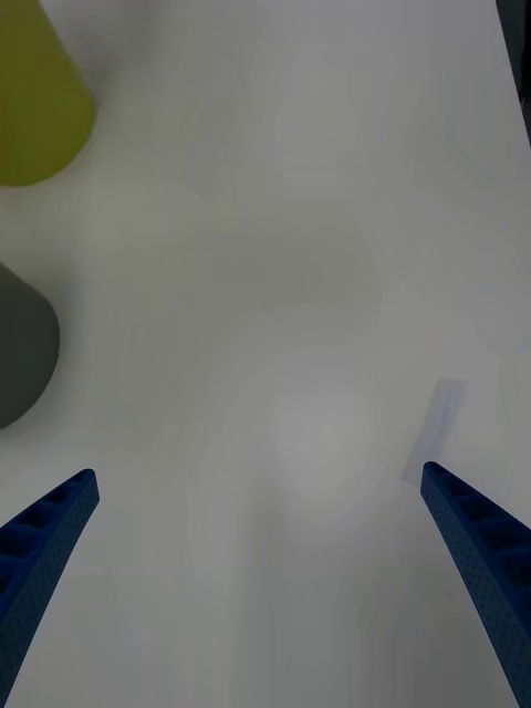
(1) Which is farther from the spot the photo was taken from, the spot at <33, 112> or point <44, 564>?
Solution: the spot at <33, 112>
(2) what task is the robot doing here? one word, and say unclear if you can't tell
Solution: unclear
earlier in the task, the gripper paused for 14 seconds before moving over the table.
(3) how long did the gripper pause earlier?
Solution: 14 seconds
(4) Camera-to-spot at <22, 343> range?
Solution: 14.0 inches
(5) depth of point <99, 391> relative to point <281, 491>, how much more
Solution: 2.3 inches
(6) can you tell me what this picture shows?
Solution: two blue gripper fingers are open over a mostly empty white surface, with a yellow-green object and a dark grey one partly in view at the left and a faint pale strip on the right.
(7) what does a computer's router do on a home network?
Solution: passes data between devices and the internet
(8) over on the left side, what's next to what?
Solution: a dark grey rounded object is next to a yellow-green one.
